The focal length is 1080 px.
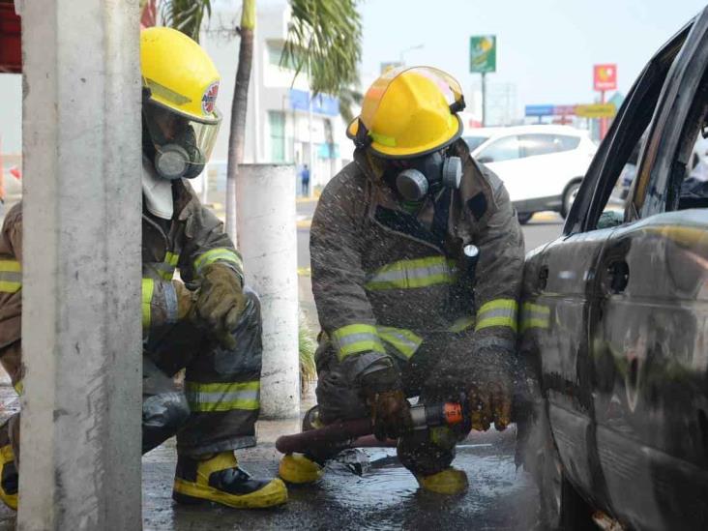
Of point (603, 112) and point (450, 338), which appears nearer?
point (450, 338)

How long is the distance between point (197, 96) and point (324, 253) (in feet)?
2.33

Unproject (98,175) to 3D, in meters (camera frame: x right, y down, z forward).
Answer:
(-0.62, -0.22, 2.63)

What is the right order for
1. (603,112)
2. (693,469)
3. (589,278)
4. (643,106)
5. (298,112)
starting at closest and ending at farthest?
(693,469) < (589,278) < (643,106) < (603,112) < (298,112)

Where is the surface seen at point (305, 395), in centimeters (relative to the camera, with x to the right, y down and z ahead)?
(-26, 70, 586)

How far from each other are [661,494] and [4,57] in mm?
7853

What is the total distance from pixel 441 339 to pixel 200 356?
2.89 feet

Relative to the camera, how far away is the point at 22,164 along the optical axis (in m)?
2.65

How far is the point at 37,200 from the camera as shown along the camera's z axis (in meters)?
2.61

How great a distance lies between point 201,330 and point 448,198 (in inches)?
40.2

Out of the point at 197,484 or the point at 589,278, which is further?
the point at 197,484

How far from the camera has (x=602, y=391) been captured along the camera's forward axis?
227 centimetres

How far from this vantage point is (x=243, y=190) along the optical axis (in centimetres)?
507

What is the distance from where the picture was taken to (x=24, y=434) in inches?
103

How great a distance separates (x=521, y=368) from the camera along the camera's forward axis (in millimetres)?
3439

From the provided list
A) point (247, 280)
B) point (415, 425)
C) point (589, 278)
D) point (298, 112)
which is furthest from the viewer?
point (298, 112)

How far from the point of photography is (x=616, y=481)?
7.17ft

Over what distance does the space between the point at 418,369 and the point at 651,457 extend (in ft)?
6.61

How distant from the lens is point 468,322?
13.1 feet

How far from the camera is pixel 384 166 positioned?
401 cm

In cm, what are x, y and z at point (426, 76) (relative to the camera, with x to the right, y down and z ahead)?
(27, -71, 406)

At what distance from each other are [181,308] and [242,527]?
770 mm

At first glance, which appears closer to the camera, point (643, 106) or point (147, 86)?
point (643, 106)
